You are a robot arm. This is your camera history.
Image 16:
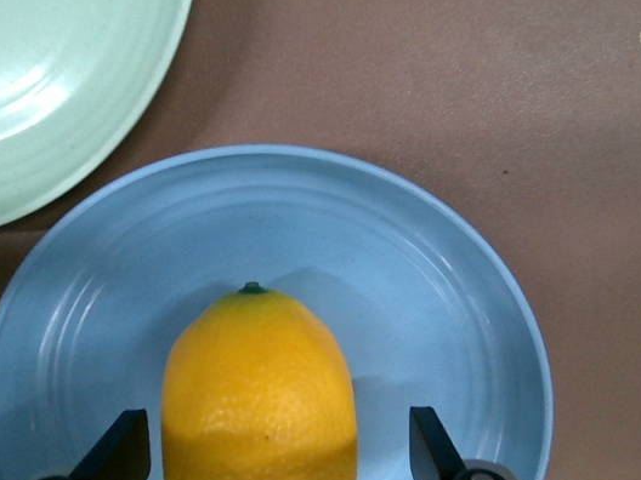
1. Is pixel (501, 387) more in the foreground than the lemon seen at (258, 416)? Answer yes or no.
no
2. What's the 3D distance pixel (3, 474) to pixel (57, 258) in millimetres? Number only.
80
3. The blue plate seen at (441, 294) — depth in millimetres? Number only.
163
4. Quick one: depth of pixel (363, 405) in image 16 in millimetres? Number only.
174
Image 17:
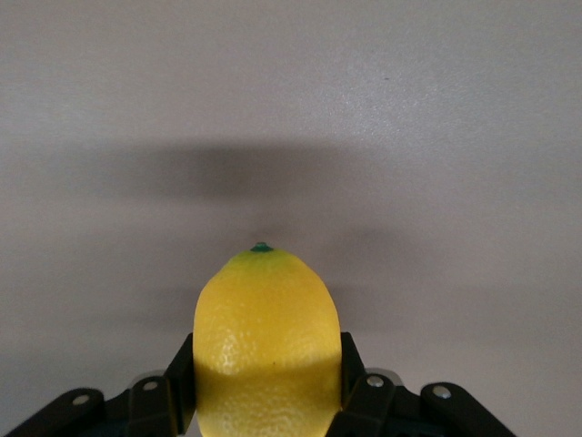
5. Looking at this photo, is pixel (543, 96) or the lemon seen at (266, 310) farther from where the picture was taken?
pixel (543, 96)
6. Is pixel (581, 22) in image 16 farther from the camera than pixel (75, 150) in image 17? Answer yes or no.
no
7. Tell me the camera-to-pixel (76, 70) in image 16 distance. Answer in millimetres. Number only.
147
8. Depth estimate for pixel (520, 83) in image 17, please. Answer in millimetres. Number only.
177
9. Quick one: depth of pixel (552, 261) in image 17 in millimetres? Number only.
197
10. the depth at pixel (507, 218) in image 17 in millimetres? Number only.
193
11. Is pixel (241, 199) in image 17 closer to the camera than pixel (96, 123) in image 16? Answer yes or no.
no
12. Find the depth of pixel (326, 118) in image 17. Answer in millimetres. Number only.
187
